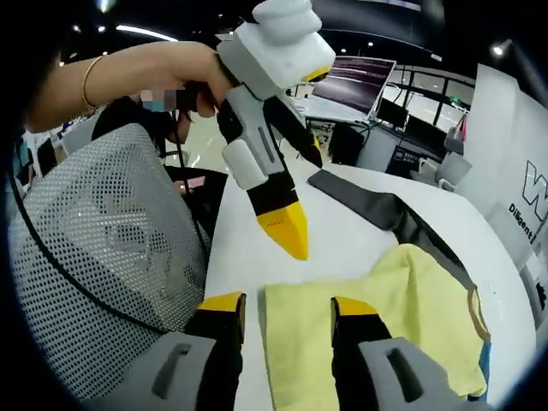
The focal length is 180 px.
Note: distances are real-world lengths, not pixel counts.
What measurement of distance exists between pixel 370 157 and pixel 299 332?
2232mm

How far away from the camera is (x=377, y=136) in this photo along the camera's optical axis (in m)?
1.789

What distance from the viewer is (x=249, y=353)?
126 mm

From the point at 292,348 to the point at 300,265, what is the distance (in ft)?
0.333

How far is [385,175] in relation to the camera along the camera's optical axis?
515mm

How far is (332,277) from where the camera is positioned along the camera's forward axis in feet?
0.674

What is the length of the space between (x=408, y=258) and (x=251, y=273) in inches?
9.49

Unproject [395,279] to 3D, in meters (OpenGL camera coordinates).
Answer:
(0.155, -0.092, -0.208)

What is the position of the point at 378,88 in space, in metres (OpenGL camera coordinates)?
(0.270, 0.360, -0.371)

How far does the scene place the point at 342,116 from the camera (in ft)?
1.513

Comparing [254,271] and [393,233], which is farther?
[393,233]

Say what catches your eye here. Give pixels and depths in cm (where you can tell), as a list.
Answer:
- monitor (351, 86): 44.8 cm
- grey mesh chair (94, 248)

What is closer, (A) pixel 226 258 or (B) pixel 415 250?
(A) pixel 226 258

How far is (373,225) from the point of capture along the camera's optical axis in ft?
0.974

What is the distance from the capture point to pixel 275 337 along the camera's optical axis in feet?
0.459

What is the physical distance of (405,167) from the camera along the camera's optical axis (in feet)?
6.000

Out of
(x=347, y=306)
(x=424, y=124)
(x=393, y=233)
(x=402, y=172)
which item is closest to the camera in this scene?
(x=347, y=306)

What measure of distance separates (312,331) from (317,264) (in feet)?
0.292
